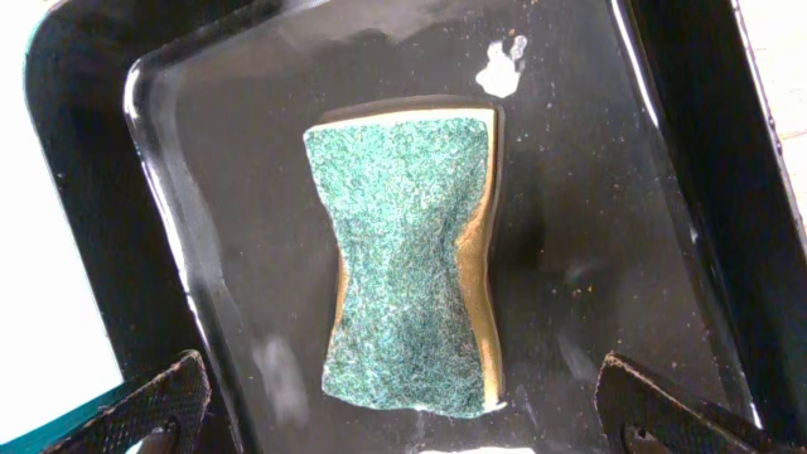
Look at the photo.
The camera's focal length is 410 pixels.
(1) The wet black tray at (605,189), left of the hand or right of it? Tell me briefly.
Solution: Hmm, right.
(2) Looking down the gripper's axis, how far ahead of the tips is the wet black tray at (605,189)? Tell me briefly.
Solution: 5.1 centimeters or so.
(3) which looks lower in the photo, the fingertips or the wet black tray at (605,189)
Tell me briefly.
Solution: In the photo, the fingertips appear lower than the wet black tray at (605,189).
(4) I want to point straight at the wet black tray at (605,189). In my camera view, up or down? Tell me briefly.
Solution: Go up.
